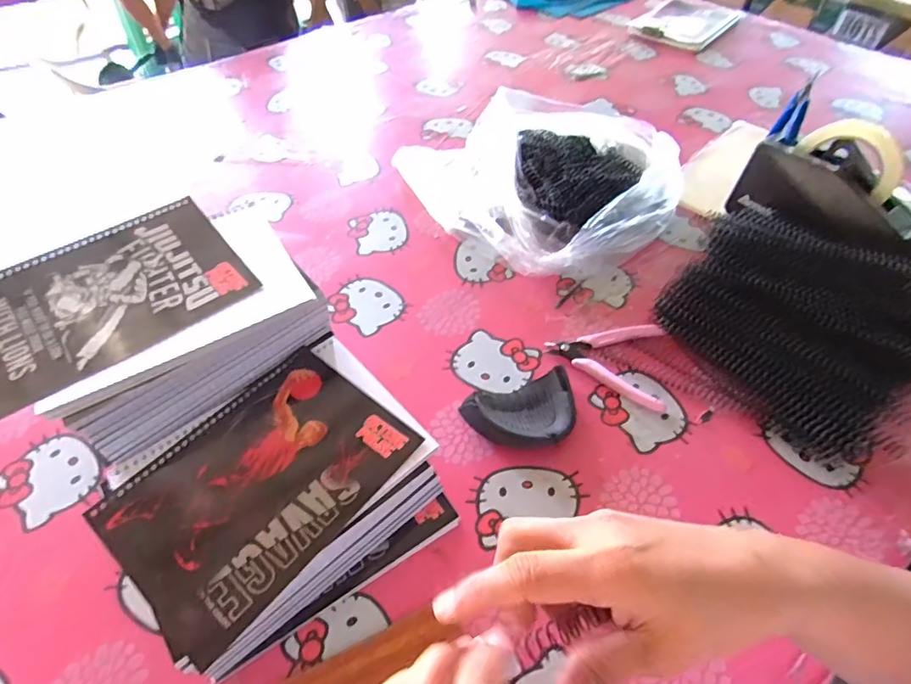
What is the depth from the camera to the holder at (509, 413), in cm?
45.2
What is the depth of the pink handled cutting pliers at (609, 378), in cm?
49.6
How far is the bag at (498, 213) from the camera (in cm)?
65.5
